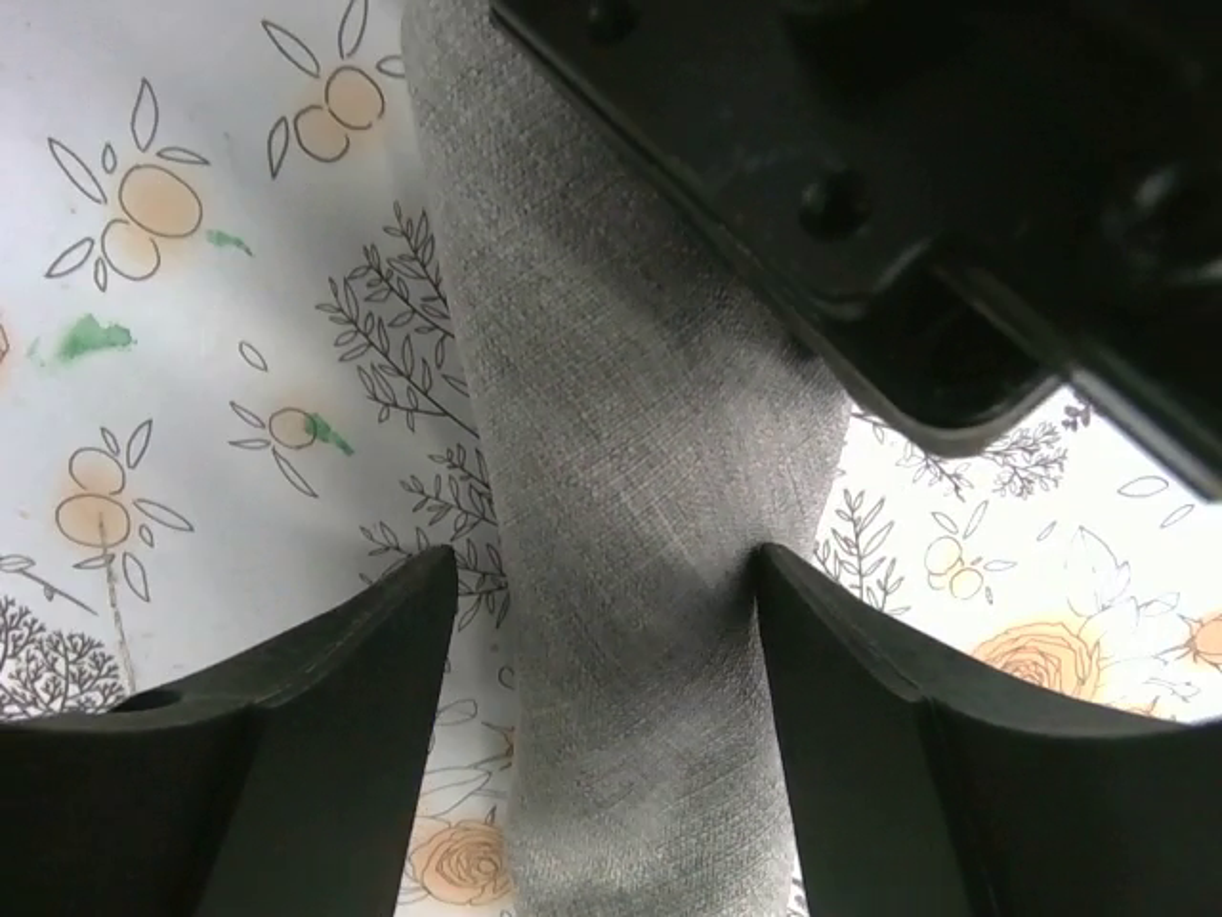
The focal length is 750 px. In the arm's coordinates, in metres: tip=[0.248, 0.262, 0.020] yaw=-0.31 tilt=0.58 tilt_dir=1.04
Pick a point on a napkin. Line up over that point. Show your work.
Napkin: at (631, 478)
Going straight down, the gripper lands at: (604, 563)
Gap right in the picture ≈ 0.003 m
Gap up in the picture ≈ 0.025 m
Picture right, in the arm's axes = (cos(yaw), sin(yaw)) = (cos(-0.31), sin(-0.31)) = (0.952, -0.305)
Picture up, in the arm's axes = (-sin(yaw), cos(yaw)) = (0.305, 0.952)
Move = gap right * picture right + gap up * picture up = 0.003 * (0.952, -0.305) + 0.025 * (0.305, 0.952) = (0.010, 0.023) m
New position = tip + move = (0.248, 0.262) + (0.010, 0.023) = (0.258, 0.285) m
Length of the move = sqrt(0.010^2 + 0.023^2) = 0.025 m
Already lined up (within 0.02 m)? 0.025 >= 0.02, so no
